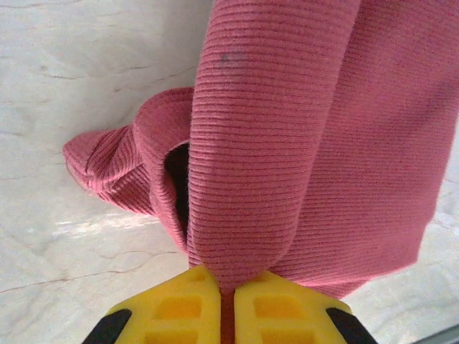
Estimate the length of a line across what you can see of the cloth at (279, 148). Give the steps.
True size ≈ 16.9 cm
Opposite edges: (64, 148), (449, 148)
Size in the image = 449 - 64 = 385 px
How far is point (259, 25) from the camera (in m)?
0.065
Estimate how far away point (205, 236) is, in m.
0.075
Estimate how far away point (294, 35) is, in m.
0.066
